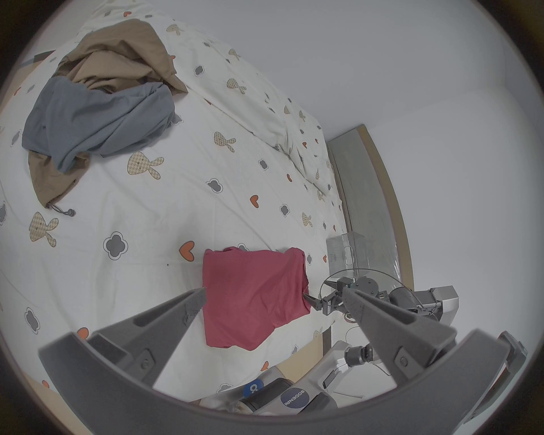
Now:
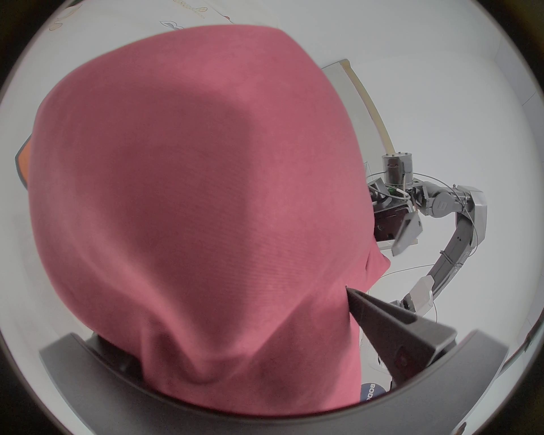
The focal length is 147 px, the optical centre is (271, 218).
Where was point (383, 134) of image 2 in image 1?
[389, 197]
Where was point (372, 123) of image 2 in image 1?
[379, 188]
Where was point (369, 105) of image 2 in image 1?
[379, 170]
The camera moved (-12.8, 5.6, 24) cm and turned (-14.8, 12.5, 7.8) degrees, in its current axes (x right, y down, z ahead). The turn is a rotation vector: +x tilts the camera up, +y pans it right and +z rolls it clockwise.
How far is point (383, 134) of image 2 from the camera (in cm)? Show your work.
Same point in image 1: (389, 197)
Lens distortion: too large to triangulate
Depth by eye ≈ 75.7 cm
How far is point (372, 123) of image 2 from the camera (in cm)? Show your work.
Same point in image 1: (379, 188)
Lens distortion: too large to triangulate
Depth by eye ≈ 75.0 cm
